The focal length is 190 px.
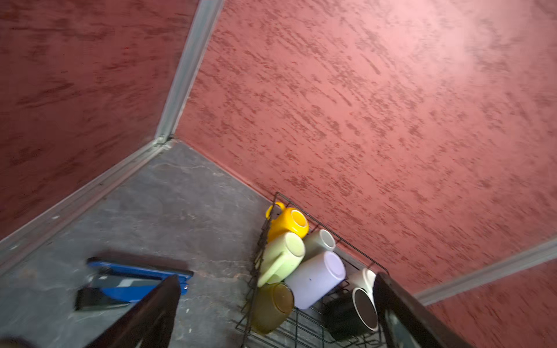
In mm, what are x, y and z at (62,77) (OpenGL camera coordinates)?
(-271, 113, -248)

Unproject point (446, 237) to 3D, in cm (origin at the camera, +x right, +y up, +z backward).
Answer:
(59.6, -21.0, -68.3)

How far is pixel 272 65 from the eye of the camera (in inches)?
19.31

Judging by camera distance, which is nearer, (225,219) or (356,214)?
(225,219)

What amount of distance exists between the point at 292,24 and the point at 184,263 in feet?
1.759

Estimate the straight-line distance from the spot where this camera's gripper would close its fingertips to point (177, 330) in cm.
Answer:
34.3

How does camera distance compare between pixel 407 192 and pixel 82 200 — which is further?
pixel 407 192

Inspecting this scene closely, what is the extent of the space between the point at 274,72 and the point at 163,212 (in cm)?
41.0

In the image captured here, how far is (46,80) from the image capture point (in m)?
0.234

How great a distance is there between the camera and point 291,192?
68.2 cm

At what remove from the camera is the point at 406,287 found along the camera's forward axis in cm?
85.6

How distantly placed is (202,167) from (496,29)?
0.742 m

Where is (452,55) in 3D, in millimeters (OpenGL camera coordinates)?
(383, 238, -424)

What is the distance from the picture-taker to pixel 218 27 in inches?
18.41

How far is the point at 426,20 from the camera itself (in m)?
0.403

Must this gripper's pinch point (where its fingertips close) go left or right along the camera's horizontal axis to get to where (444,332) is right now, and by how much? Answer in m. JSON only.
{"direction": "right", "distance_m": 0.054}

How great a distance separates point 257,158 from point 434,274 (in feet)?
2.728

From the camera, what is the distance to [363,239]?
742 mm

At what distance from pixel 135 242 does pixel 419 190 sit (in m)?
0.748

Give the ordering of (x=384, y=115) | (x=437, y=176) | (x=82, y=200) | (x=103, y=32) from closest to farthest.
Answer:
(x=103, y=32), (x=82, y=200), (x=384, y=115), (x=437, y=176)

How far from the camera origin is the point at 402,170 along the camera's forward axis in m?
0.576

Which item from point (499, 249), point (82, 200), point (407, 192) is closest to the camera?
point (82, 200)

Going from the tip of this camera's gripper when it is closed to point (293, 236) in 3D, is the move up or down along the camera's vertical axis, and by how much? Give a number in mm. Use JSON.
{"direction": "down", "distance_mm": 83}

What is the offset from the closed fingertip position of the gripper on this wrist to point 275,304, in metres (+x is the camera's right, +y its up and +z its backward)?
(-0.001, -0.166, -0.250)

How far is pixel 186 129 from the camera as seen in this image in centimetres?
61.8

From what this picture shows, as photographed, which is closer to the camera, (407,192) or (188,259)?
(188,259)

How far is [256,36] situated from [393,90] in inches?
13.78
